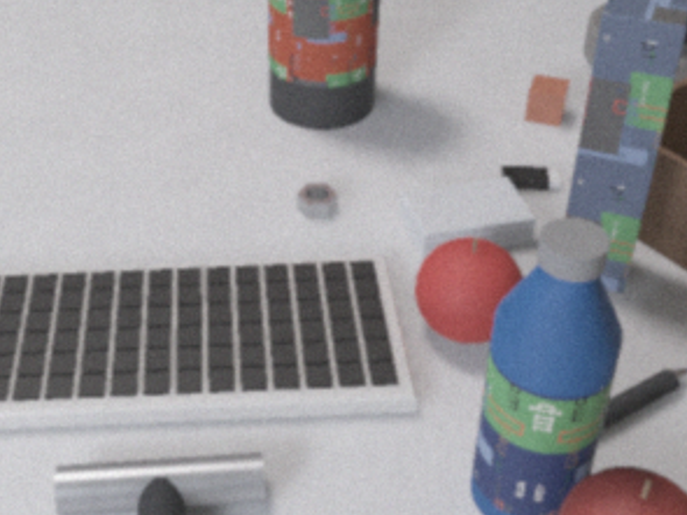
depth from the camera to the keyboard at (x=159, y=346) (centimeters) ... 67
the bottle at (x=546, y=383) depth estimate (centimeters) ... 53
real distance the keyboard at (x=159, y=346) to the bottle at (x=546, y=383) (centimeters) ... 25
